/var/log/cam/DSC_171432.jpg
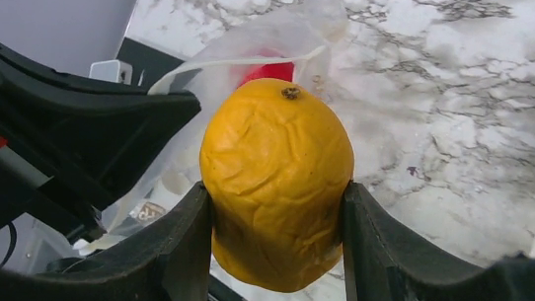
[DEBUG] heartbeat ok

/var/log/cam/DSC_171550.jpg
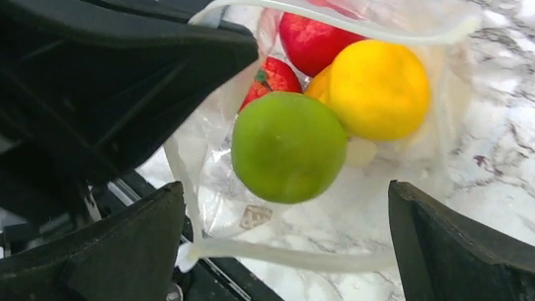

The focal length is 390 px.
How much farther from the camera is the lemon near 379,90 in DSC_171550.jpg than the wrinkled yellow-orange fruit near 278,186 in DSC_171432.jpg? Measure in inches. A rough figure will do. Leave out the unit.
4

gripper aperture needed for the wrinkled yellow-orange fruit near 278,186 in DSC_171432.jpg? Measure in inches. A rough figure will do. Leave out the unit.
2

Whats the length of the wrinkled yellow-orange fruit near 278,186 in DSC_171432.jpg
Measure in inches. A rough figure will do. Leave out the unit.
3

